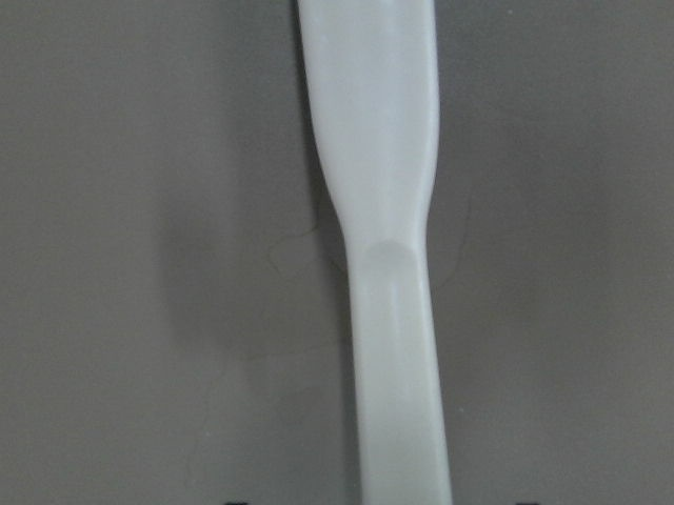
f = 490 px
(1) Where along the depth axis is the spot at [136, 418], counting from the camera? Roughly is fine. Answer in a sentence.
Solution: Its depth is about 8 inches.
(2) What's farther from the viewpoint: the spot at [240, 283] or the spot at [394, 159]? Answer in a sentence.
Solution: It would be the spot at [240, 283].
(3) What is the distance between the camera and the spot at [137, 140]? Roughly is fine. Tell me briefly.
Solution: Depth: 8 inches.
(4) the depth at the spot at [53, 380]? Roughly is fine. Tell me briefly.
Solution: About 8 inches from the camera.
(5) does the camera sit more than 10 inches from the spot at [481, 221]
Solution: nope
(6) What distance separates the spot at [460, 376] from the camera? Roughly is fine. Tell me briefly.
Solution: 8 inches, roughly.
